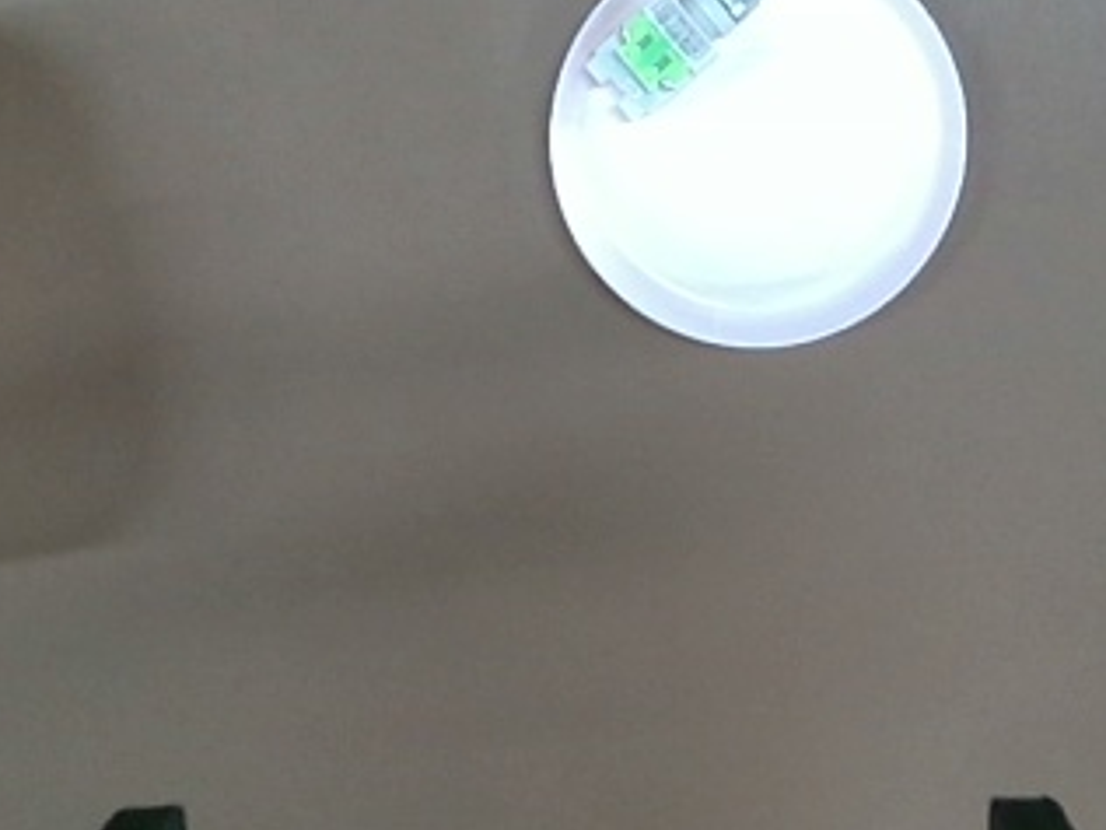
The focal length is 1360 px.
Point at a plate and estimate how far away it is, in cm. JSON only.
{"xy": [778, 204], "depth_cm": 61.5}
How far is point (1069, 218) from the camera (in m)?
0.61
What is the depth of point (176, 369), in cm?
64.3
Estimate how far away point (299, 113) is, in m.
0.62
